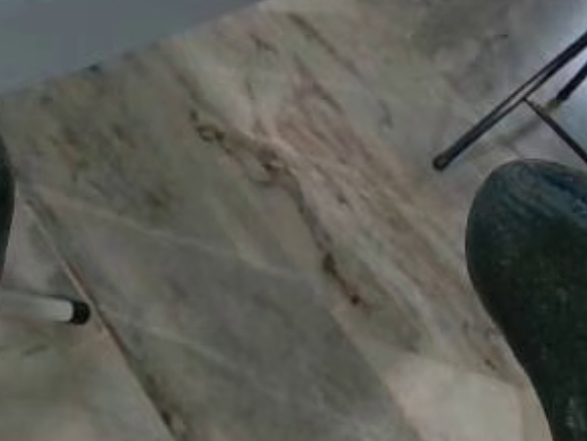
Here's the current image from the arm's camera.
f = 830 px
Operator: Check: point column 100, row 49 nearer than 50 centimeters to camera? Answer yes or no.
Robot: yes
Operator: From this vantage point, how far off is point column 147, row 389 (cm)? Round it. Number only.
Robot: 91
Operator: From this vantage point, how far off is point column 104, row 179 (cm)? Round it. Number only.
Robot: 100
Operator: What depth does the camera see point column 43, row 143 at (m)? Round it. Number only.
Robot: 0.99
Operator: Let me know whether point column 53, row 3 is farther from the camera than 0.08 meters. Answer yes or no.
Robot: yes
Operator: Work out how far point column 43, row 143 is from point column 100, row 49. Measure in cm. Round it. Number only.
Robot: 81
